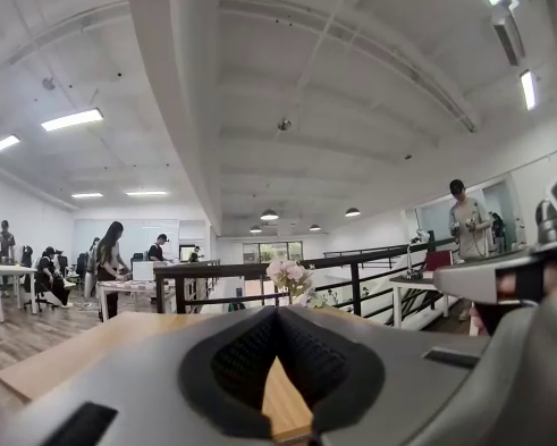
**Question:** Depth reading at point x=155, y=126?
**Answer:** Point x=155, y=126 sits about 2.46 m away.

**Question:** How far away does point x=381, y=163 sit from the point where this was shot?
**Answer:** Maybe 4.56 m.

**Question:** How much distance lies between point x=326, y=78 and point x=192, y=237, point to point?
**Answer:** My estimate is 4.86 m.

